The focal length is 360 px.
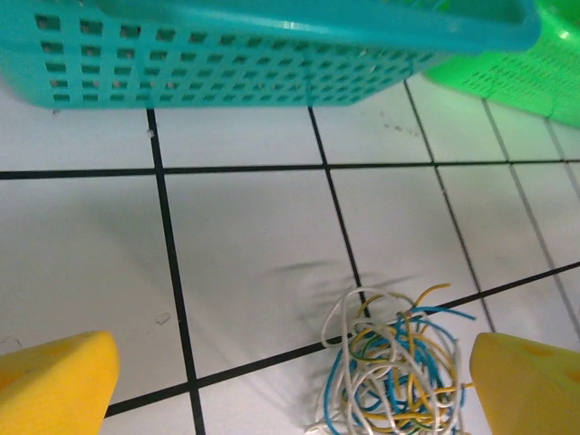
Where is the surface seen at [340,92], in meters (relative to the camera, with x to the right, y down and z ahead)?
(0.030, -0.074, 0.209)

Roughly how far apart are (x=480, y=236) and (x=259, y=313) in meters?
0.187

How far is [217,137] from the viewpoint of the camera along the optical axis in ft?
0.644

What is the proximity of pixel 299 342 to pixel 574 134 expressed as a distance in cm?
41.2

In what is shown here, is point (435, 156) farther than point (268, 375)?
Yes

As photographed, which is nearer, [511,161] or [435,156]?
[435,156]

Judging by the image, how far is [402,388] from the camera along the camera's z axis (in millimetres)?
174

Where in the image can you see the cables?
(394, 362)

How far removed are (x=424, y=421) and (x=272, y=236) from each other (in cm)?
11.4

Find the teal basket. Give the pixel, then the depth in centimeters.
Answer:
(227, 54), 13.6 centimeters

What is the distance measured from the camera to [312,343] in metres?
0.182

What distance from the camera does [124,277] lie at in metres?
0.154

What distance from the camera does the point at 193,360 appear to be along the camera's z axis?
156 mm

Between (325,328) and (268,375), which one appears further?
(325,328)

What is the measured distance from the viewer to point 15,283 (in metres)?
0.137

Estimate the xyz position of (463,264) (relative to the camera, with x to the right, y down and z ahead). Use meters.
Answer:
(0.123, 0.031, 0.250)

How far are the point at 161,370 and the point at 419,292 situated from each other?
0.155m

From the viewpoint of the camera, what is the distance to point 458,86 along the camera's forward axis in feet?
0.995

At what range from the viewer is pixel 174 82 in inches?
5.99
